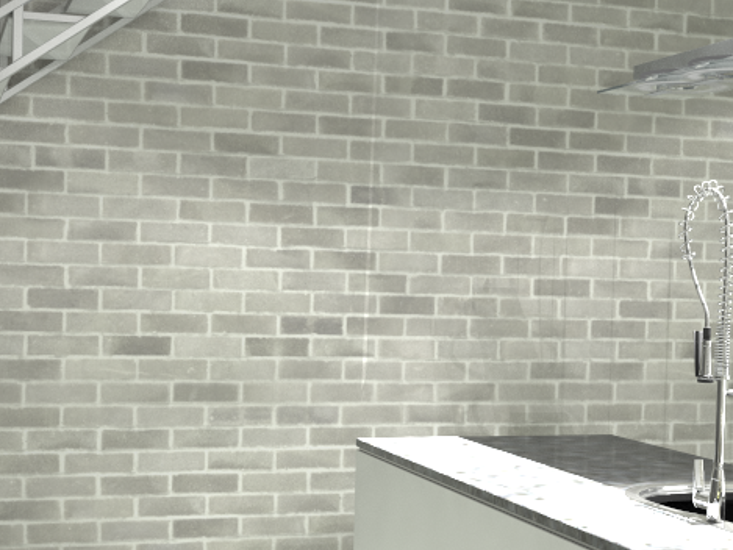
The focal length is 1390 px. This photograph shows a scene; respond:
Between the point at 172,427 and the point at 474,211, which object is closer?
the point at 172,427

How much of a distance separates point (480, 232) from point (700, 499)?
2.77 meters

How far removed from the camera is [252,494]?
17.7 ft

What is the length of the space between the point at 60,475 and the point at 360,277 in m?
1.38

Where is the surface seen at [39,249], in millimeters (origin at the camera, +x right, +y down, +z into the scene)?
(-1202, -93, 5142)

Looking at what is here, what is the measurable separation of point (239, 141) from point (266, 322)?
71 cm

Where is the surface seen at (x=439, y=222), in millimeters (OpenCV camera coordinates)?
(298, -210, 5609)

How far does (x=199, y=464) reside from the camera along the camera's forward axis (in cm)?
532

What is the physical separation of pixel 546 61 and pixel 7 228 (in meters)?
2.27

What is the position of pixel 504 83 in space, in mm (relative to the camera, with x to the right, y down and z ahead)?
(563, -780, 5689)

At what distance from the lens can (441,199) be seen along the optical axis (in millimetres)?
5613

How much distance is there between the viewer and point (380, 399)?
18.2 feet

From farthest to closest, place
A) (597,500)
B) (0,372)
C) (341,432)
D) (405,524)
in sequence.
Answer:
(341,432)
(0,372)
(405,524)
(597,500)

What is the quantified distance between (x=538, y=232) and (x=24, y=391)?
216 cm

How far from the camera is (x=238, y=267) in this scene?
5.36 metres

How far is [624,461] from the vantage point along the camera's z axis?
3.93m

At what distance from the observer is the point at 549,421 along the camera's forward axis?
5.76 m

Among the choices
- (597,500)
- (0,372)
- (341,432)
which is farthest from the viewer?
(341,432)

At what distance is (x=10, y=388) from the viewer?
5.11m

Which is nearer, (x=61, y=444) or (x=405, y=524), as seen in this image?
(x=405, y=524)

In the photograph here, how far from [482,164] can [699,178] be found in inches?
39.8

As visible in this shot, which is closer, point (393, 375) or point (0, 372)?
point (0, 372)

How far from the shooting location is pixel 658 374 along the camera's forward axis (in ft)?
19.4
